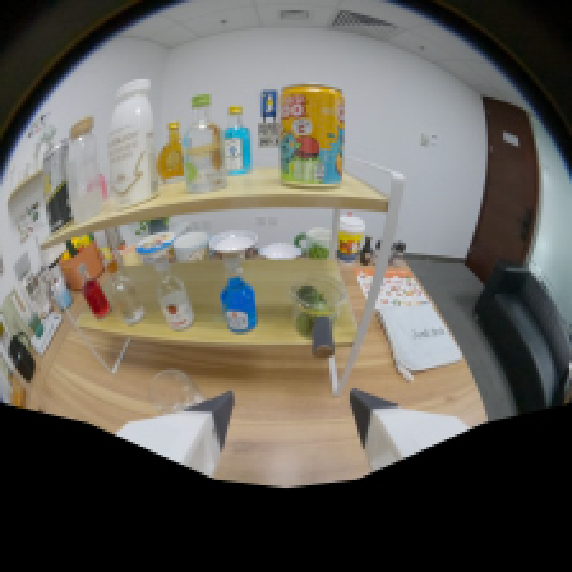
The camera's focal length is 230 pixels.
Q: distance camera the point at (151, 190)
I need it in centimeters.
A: Around 17.9 cm.
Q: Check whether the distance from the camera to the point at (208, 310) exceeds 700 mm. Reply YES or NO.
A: NO.
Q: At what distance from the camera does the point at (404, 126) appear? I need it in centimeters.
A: Around 141.0 cm.
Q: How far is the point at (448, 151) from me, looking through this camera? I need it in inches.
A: Around 58.0 in.
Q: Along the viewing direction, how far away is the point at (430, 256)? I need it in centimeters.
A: Around 221.9 cm.
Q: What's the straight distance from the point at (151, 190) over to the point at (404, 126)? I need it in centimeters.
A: Around 223.1 cm.
